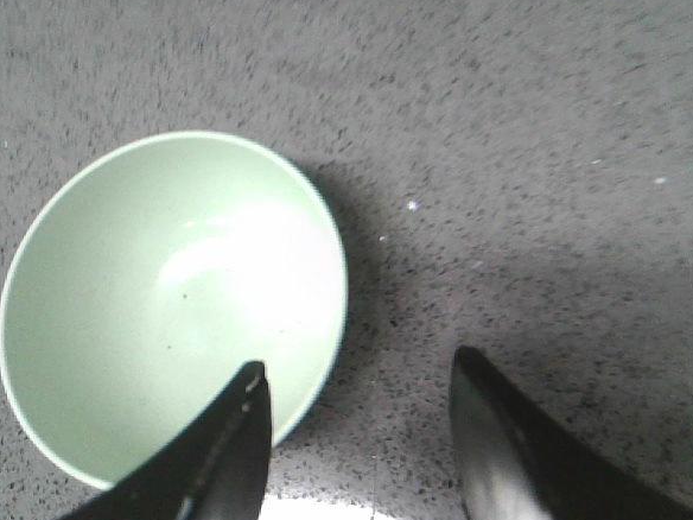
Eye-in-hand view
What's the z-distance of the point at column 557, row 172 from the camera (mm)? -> Approximately 259 mm.
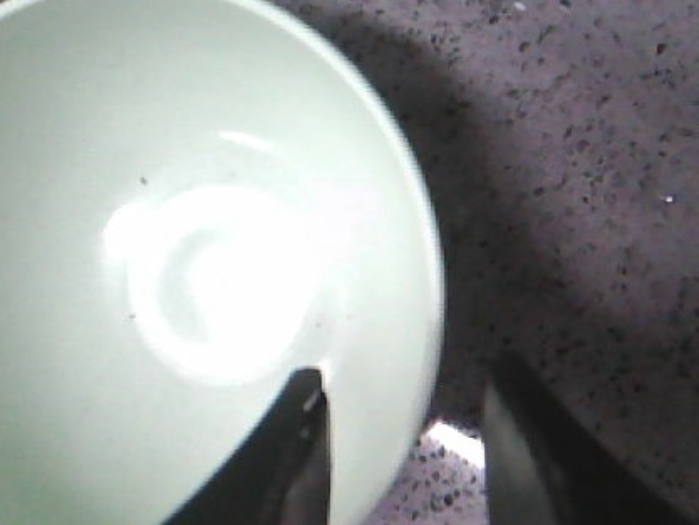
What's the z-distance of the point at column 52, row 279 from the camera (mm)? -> Approximately 214 mm.
